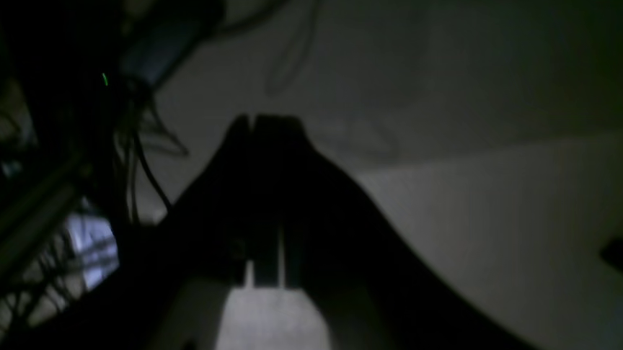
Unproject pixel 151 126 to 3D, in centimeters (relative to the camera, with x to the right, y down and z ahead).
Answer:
(-25.4, -7.7, 60.3)

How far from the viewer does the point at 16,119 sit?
56.9cm

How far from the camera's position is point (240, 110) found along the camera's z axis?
0.63m

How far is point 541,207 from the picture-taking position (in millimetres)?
846

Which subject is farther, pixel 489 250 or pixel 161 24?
pixel 489 250

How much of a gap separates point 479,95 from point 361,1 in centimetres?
27.6

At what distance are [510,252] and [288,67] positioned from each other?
603 mm

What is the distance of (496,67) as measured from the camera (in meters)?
0.73

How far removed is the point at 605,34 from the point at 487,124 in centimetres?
26.7

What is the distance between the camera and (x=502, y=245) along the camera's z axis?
0.85 m

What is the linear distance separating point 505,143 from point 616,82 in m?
0.25

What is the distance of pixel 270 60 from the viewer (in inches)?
24.52

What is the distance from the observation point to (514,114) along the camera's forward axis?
76.7cm

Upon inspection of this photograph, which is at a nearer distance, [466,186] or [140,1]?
[140,1]

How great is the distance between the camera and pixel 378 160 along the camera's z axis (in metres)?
0.72

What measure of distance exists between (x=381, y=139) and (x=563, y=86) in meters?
0.36

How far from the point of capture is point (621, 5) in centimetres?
75.8

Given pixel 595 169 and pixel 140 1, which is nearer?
pixel 140 1

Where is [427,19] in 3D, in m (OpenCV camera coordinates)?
(0.186, -0.254, 0.670)

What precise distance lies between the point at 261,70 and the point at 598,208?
0.77m

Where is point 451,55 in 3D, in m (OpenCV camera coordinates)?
(0.235, -0.203, 0.700)
